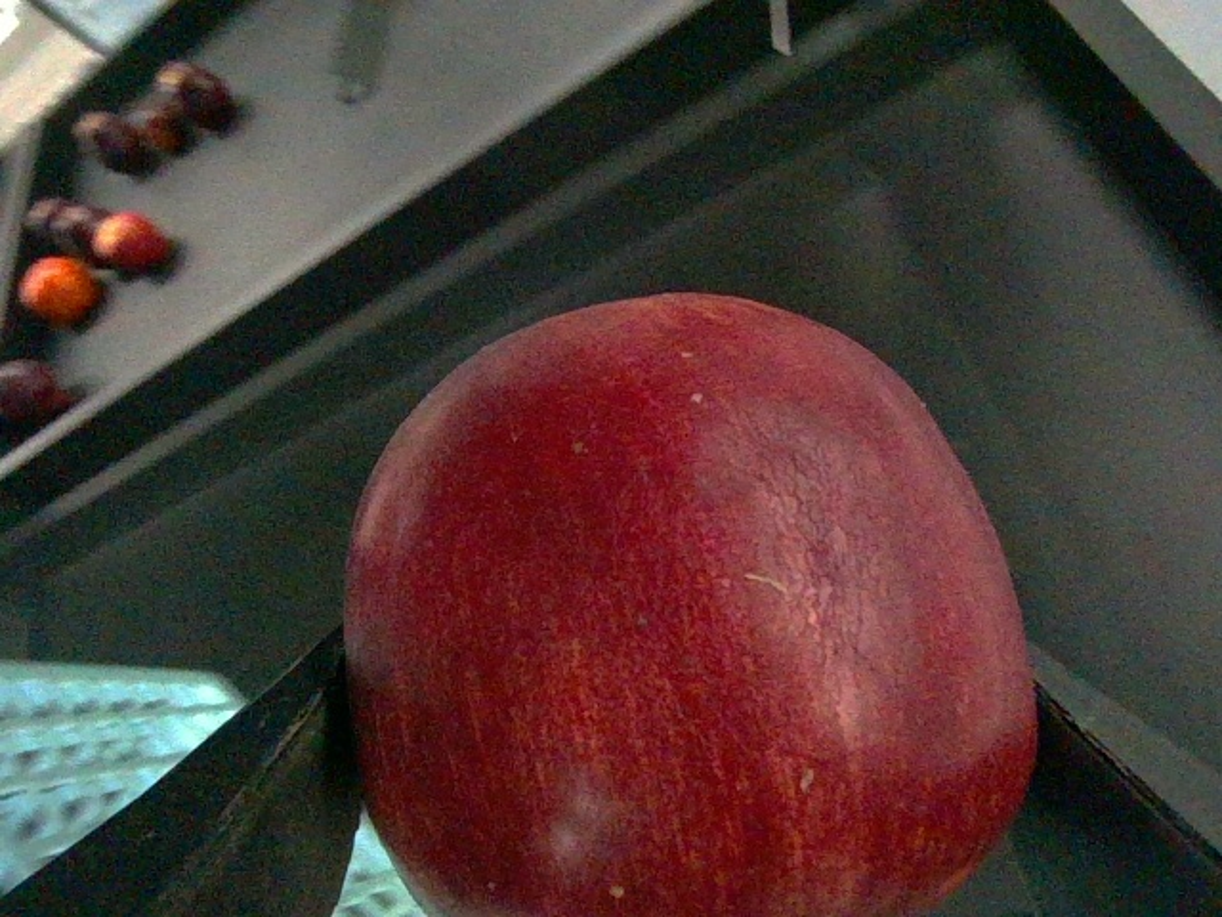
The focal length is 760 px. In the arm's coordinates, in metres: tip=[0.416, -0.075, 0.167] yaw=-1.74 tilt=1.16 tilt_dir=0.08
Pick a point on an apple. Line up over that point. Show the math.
Apple: at (688, 595)
Going straight down, the gripper lands at: (670, 638)
Offset right in the picture ≈ 0.018 m
Offset up in the picture ≈ -0.010 m (as if seen from straight overhead; perspective puts the point's pixel above the landing spot)
Picture right, in the arm's axes = (cos(yaw), sin(yaw)) = (cos(-1.74), sin(-1.74)) = (-0.168, -0.986)
Picture up, in the arm's axes = (-sin(yaw), cos(yaw)) = (0.986, -0.168)
Move = offset right × picture right + offset up × picture up = 0.018 × (-0.168, -0.986) + (-0.010) × (0.986, -0.168) = (-0.013, -0.016) m
New position = tip + move = (0.416, -0.075) + (-0.013, -0.016) = (0.403, -0.091) m
Length of the move = √((-0.013)² + (-0.016)²) = 0.021 m
Lined up before moving (within 0.02 m)? 0.021 ≥ 0.02, so no
